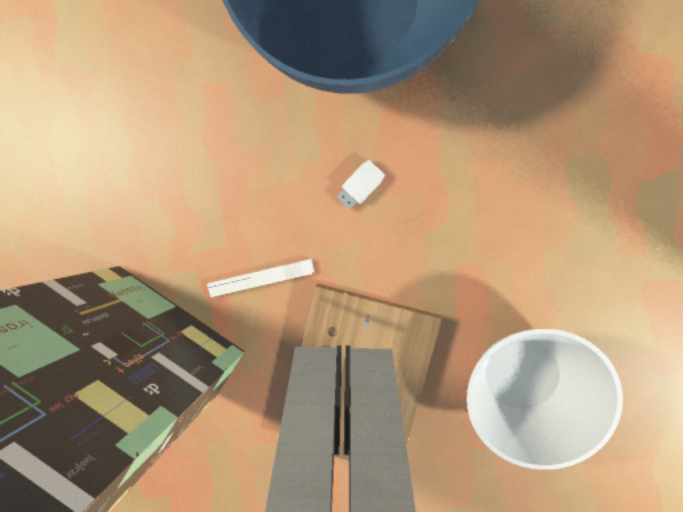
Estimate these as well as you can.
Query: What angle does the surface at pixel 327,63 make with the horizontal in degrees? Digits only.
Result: 42
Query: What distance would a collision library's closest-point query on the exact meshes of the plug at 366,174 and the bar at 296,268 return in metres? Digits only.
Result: 0.049
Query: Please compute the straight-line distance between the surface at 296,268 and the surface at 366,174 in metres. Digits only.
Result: 0.091
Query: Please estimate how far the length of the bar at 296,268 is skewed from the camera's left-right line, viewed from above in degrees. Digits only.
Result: 14
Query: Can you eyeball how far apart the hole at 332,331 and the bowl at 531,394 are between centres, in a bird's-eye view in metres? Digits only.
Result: 0.148
